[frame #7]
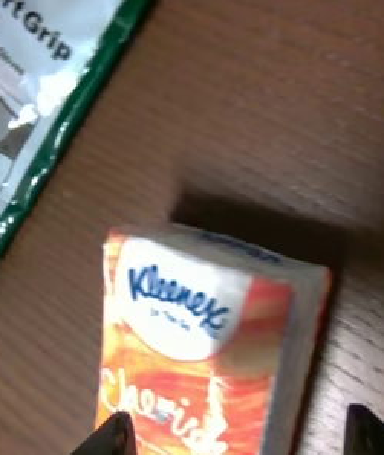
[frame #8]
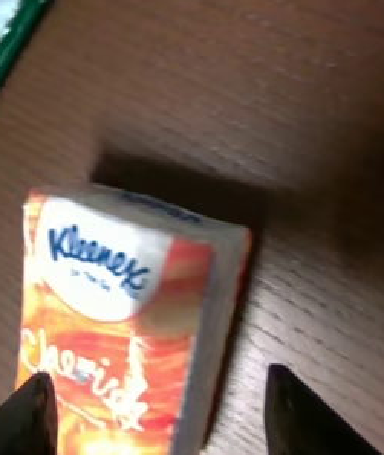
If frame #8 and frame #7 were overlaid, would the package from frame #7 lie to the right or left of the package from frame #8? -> right
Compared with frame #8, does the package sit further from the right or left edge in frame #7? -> left
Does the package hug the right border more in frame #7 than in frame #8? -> yes
